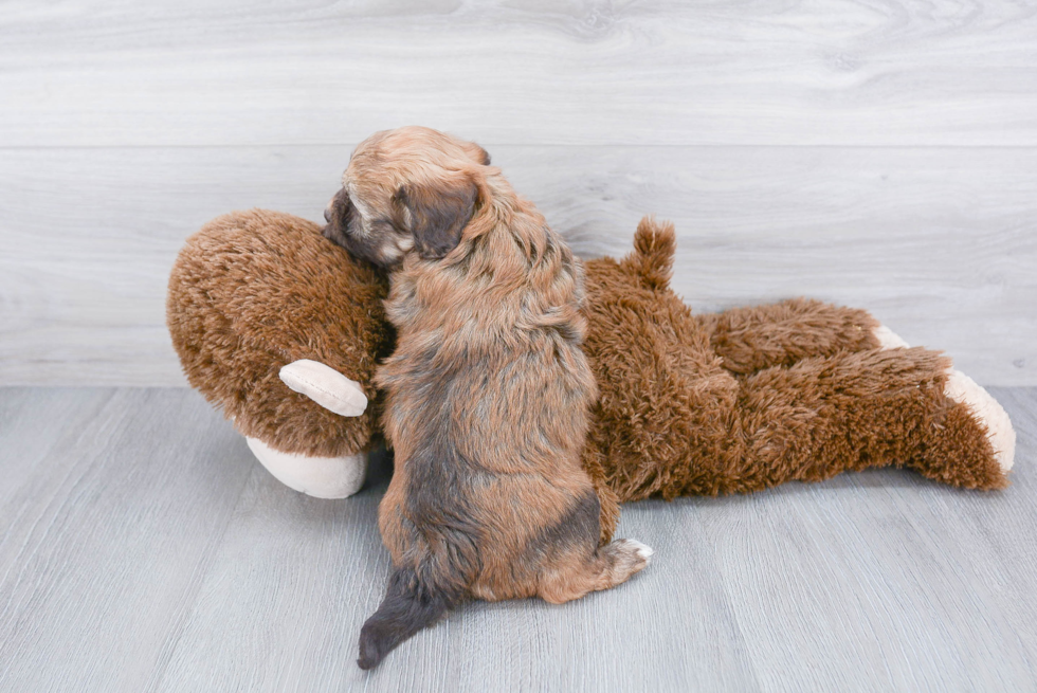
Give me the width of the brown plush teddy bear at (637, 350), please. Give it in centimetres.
16.0 centimetres.
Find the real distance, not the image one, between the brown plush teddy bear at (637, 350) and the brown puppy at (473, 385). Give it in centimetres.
11.9 centimetres.
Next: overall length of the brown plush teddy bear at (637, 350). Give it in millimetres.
498 millimetres.
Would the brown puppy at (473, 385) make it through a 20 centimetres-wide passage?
Yes.
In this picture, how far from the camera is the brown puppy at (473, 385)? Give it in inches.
19.3 inches.
